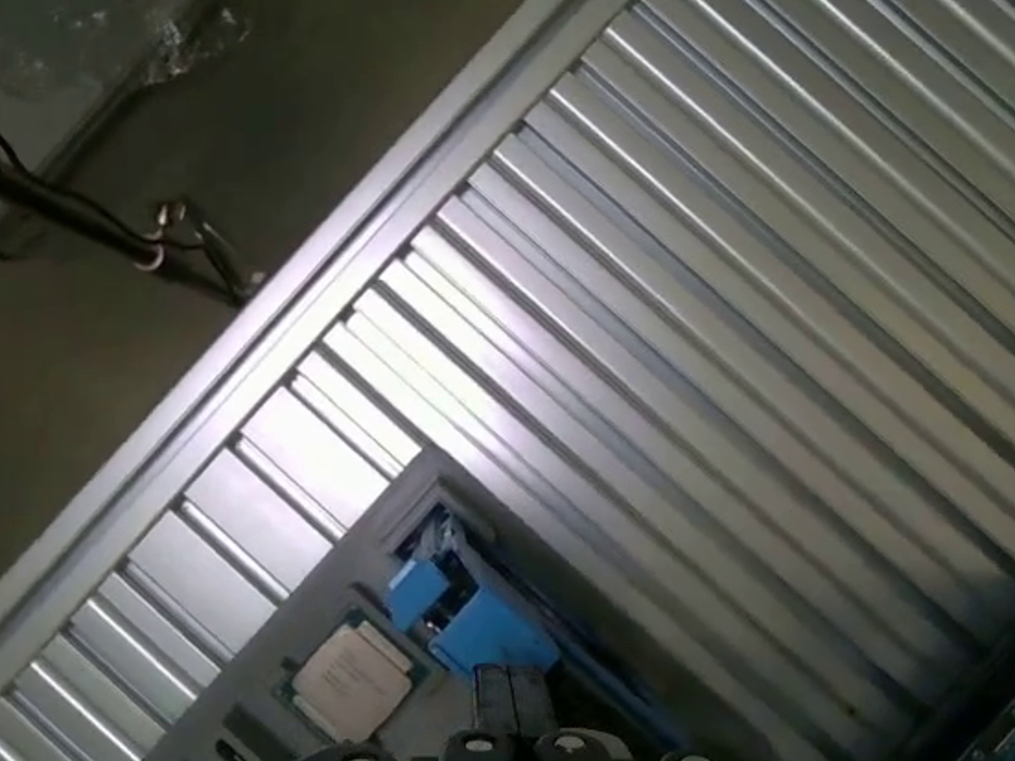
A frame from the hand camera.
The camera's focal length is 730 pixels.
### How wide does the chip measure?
Looks like 4.7 centimeters.

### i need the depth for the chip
About 31.2 centimeters.

